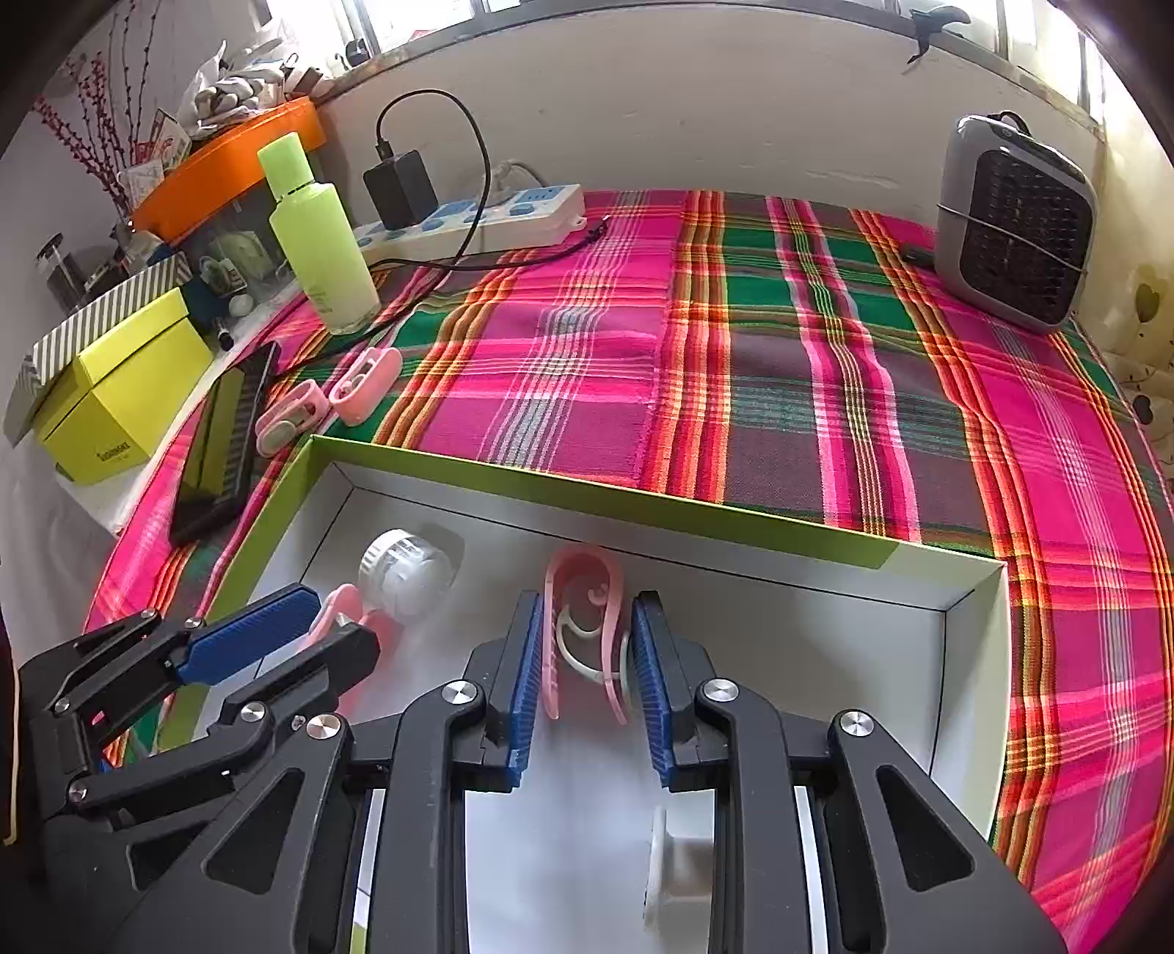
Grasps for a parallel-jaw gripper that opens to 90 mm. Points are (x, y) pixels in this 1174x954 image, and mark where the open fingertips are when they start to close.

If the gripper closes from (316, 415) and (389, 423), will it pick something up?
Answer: No

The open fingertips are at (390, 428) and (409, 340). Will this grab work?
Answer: No

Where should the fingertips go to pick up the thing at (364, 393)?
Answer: [[340, 436], [411, 349]]

